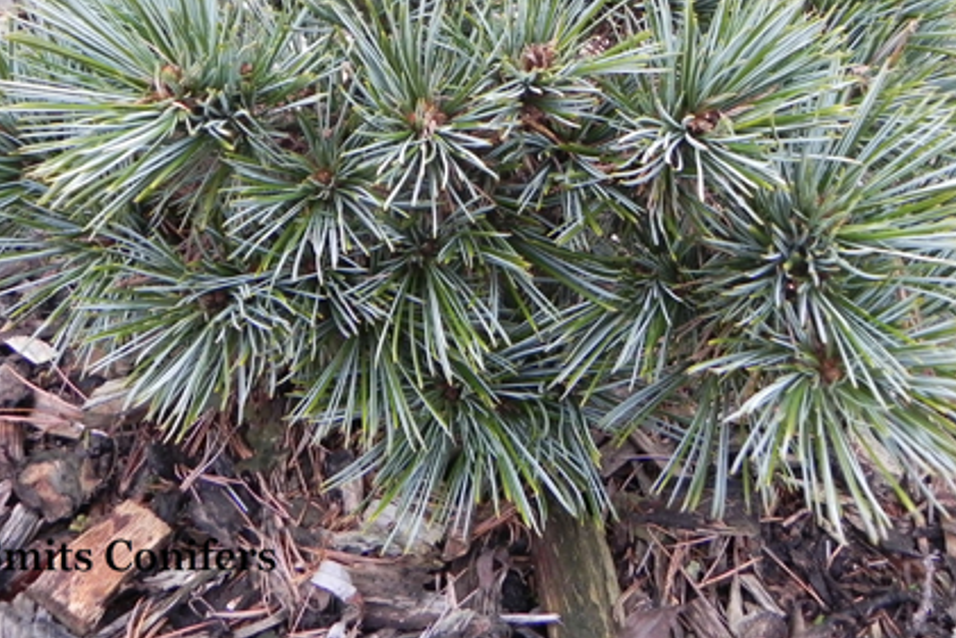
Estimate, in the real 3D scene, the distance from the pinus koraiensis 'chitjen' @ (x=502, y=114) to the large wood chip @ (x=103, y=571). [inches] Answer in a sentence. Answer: A straight line from the pinus koraiensis 'chitjen' @ (x=502, y=114) to the large wood chip @ (x=103, y=571) would be 10.3 inches long.
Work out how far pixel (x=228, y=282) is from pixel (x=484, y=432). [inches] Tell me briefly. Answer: The distance separating pixel (x=228, y=282) and pixel (x=484, y=432) is roughly 4.2 inches.
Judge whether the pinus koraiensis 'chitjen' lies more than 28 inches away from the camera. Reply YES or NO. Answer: NO
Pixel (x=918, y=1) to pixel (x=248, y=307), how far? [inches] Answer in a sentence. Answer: The actual distance between pixel (x=918, y=1) and pixel (x=248, y=307) is close to 11.4 inches.
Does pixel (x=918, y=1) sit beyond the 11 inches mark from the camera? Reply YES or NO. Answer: YES
